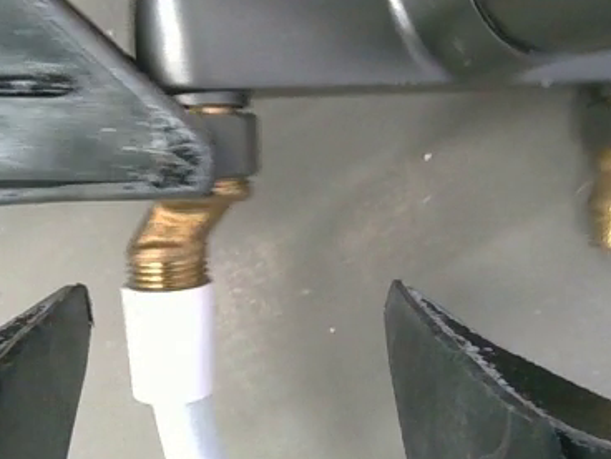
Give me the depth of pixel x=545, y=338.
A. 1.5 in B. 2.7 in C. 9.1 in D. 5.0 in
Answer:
C
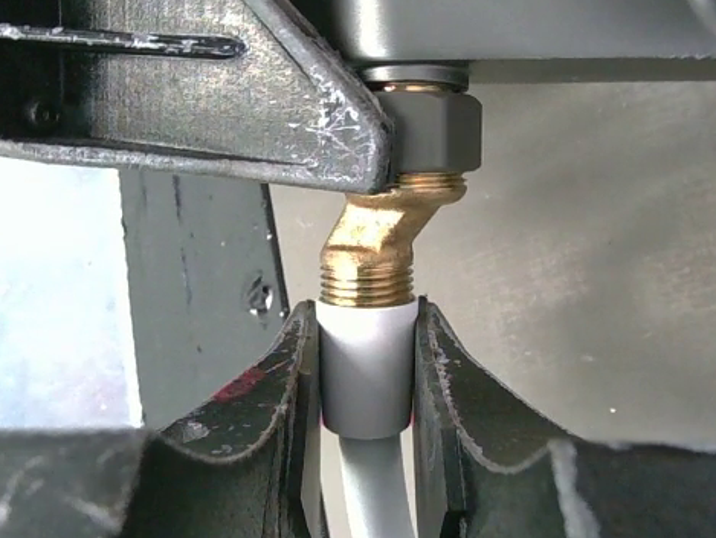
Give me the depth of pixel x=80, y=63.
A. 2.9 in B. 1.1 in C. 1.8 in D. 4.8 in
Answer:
D
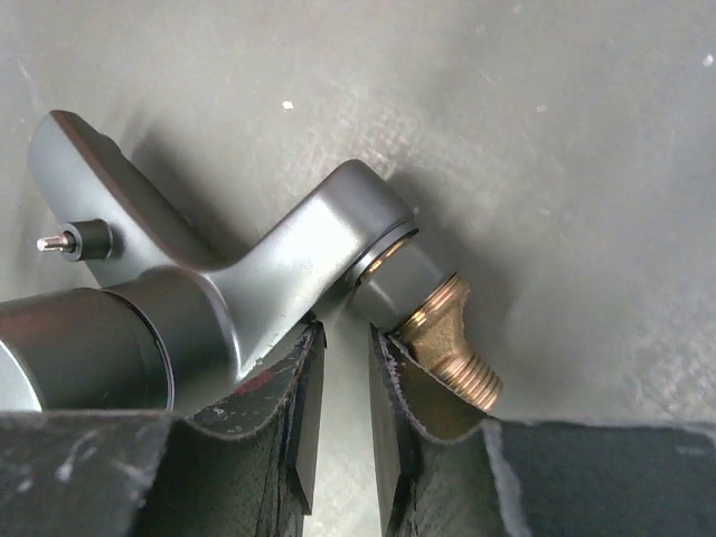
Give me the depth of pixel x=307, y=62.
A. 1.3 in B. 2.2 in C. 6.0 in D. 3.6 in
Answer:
C
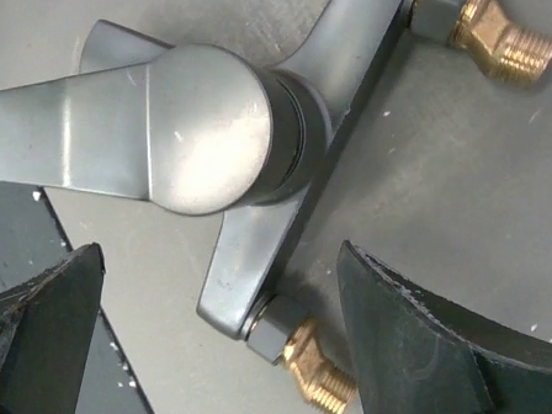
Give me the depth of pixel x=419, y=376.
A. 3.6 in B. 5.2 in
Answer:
A
